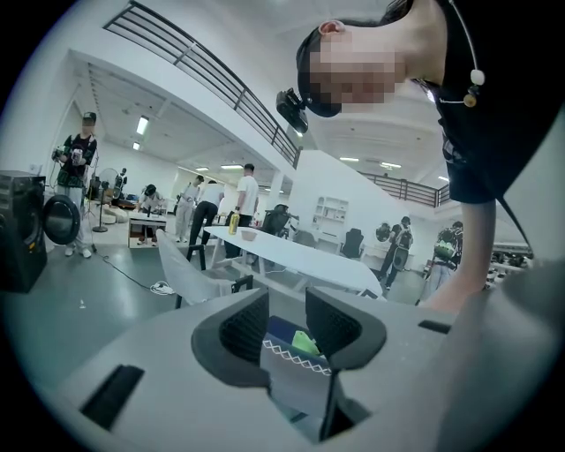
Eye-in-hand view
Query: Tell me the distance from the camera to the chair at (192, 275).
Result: About 1.4 ft.
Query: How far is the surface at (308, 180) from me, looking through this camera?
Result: About 13.6 ft.
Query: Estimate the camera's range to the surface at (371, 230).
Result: About 10.7 ft.
